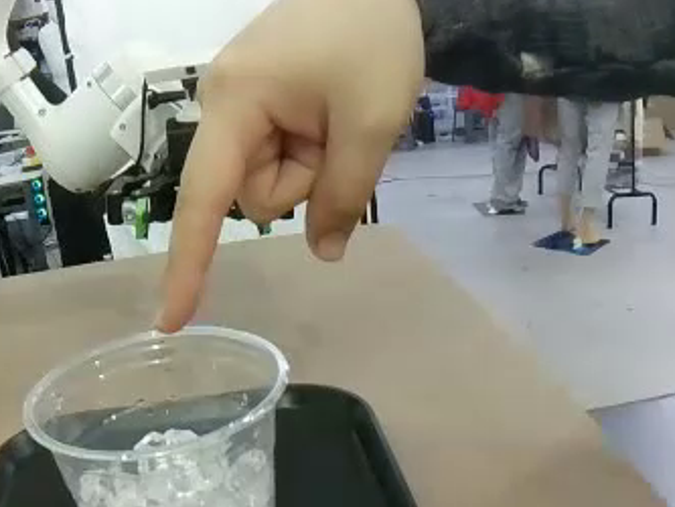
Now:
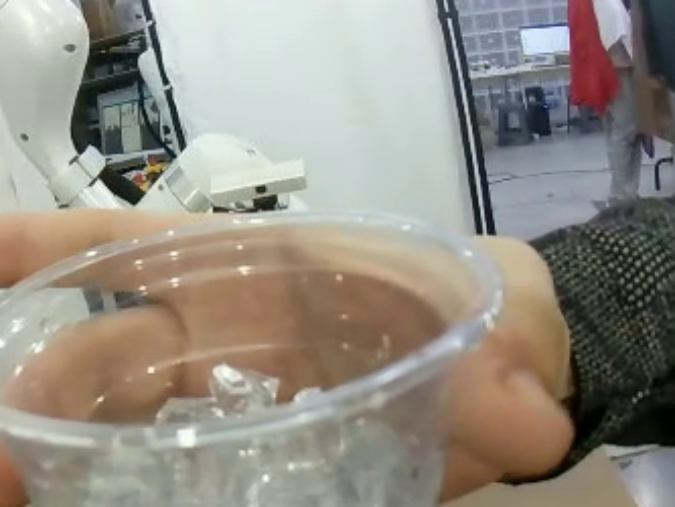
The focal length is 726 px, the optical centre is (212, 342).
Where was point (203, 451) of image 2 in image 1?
moved
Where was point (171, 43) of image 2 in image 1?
[74, 15]
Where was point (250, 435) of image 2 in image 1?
moved
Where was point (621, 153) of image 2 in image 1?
[505, 155]
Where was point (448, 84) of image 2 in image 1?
hidden
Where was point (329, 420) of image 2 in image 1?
moved
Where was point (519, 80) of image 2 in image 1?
hidden
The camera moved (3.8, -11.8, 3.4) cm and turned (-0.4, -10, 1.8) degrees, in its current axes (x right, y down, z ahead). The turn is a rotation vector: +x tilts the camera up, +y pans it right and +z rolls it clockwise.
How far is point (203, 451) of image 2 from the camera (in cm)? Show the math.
Match in image 1: it moved, so can't triangulate
Depth ≈ 7.5 cm
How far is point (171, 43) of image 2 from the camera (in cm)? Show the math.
Match in image 1: (74, 15)
Lens distortion: too large to triangulate
Depth ≈ 209.2 cm
